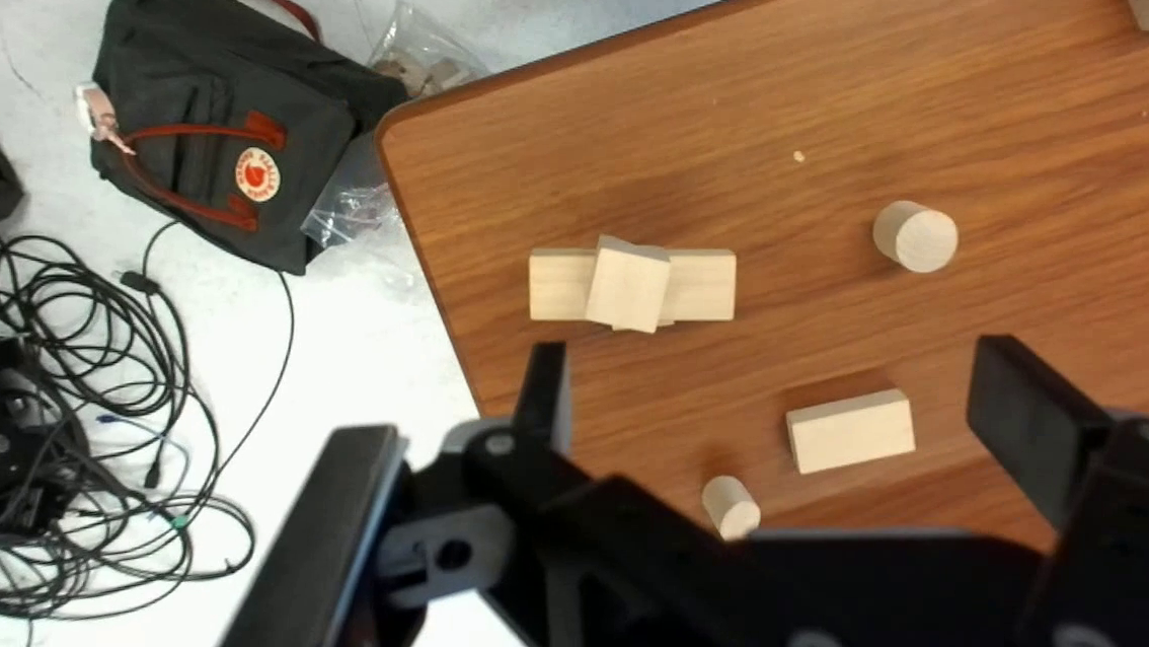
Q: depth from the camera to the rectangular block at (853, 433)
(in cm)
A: 38.3 cm.
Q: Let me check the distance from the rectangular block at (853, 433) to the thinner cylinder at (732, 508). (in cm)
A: 7.4 cm.
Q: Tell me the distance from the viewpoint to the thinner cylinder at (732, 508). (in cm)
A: 38.7 cm.
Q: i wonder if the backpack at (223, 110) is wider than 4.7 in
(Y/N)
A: Y.
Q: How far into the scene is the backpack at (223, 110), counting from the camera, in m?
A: 0.868 m.
